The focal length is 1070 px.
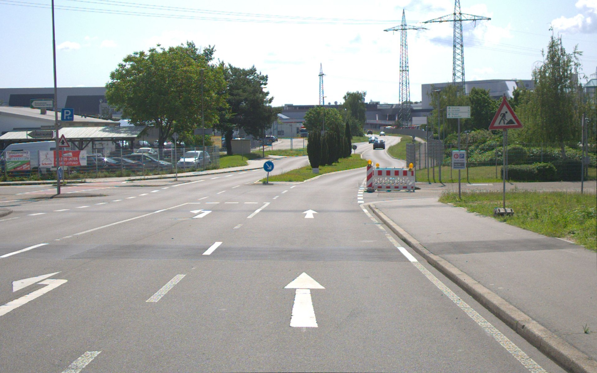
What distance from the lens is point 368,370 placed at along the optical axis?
8.05 metres

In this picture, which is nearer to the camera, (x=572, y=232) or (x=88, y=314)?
(x=88, y=314)

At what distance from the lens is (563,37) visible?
63040mm

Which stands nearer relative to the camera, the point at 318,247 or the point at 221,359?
the point at 221,359

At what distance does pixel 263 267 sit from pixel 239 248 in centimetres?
306

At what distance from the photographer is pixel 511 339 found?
949cm

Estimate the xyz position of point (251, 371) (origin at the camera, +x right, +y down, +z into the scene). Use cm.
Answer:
(-34, 140, 794)

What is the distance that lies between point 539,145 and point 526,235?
4869 centimetres

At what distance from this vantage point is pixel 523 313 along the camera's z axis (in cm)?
1037

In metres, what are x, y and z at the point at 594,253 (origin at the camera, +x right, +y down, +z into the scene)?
(4.49, 1.06, 16.03)

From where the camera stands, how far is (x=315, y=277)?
1446 cm

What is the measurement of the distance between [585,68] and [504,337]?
181 ft

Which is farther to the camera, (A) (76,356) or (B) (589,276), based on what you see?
(B) (589,276)

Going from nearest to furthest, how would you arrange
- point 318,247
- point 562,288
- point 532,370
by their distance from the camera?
point 532,370, point 562,288, point 318,247

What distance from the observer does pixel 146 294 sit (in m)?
12.5

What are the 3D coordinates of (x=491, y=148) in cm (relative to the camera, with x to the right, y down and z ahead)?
(1287, -223, 7042)

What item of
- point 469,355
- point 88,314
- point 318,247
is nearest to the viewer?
point 469,355

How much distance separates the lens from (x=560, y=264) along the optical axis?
14772 mm

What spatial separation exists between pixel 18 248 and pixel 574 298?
11.0 metres

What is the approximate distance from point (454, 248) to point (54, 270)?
671 cm

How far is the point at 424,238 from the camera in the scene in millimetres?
20559

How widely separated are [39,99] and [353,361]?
144ft

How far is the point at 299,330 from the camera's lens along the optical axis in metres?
9.97
